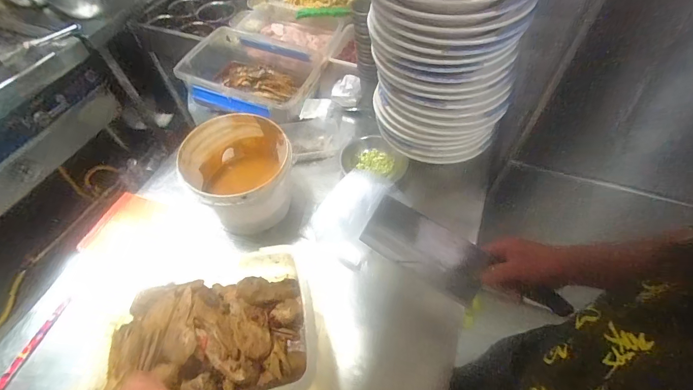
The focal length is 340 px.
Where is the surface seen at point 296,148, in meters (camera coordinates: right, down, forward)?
(-0.132, -0.123, 0.909)

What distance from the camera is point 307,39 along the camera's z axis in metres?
1.123

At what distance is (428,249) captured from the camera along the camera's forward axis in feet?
1.824

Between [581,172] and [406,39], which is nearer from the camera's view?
[406,39]

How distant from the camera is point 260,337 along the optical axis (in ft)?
1.920

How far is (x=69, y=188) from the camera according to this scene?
4.934 feet

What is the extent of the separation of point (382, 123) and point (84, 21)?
1.232 meters

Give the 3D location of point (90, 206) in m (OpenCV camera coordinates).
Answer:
(-1.160, 0.051, 1.571)

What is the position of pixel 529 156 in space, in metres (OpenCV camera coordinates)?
(0.414, -0.088, 0.771)

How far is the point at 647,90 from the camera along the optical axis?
0.609 meters

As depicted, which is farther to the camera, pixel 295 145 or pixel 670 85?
pixel 295 145

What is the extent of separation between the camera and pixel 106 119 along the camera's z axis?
4.897ft

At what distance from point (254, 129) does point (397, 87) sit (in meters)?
0.330

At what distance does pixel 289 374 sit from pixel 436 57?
581mm

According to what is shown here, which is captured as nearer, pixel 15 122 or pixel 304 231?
pixel 304 231

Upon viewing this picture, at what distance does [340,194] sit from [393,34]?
36.7 centimetres

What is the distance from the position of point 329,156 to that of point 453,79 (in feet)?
1.280

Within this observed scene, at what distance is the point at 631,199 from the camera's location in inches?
30.74

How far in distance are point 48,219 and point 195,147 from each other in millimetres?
1220

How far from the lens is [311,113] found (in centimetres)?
95.3

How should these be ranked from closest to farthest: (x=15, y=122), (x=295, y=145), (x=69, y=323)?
1. (x=69, y=323)
2. (x=295, y=145)
3. (x=15, y=122)

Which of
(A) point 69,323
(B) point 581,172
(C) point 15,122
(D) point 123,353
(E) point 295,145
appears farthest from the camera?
(C) point 15,122

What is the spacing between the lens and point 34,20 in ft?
4.314
